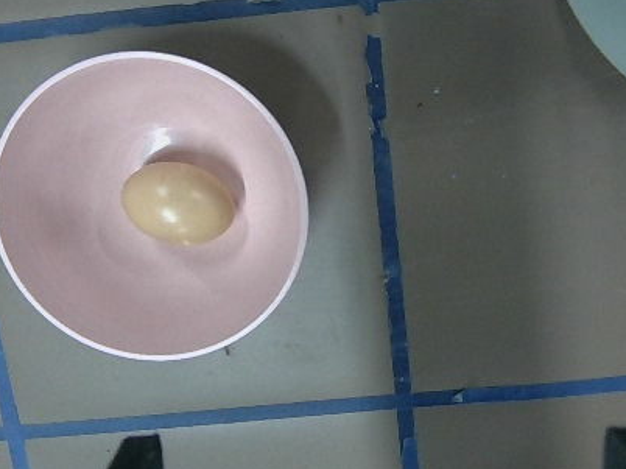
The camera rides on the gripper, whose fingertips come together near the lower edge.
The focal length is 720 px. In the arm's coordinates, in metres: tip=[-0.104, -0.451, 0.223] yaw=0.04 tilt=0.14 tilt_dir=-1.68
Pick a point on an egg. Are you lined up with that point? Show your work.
Egg: pixel (173, 201)
Spot straight below the gripper: (353, 189)
Error right in the image ~ -0.093 m
Error up in the image ~ 0.002 m
Image right, in the arm's axes = (cos(yaw), sin(yaw)) = (cos(0.04), sin(0.04)) = (0.999, 0.040)
Image up, in the arm's axes = (-sin(yaw), cos(yaw)) = (-0.040, 0.999)
Move = error right * image right + error up * image up = -0.093 * (0.999, 0.040) + 0.002 * (-0.040, 0.999) = (-0.093, -0.002) m
Goal = tip + move = (-0.104, -0.451) + (-0.093, -0.002) = (-0.197, -0.453) m
Length of the move = sqrt((-0.093)**2 + (-0.002)**2) = 0.093 m
Lined up (within 0.02 m)? 0.093 >= 0.02, so no
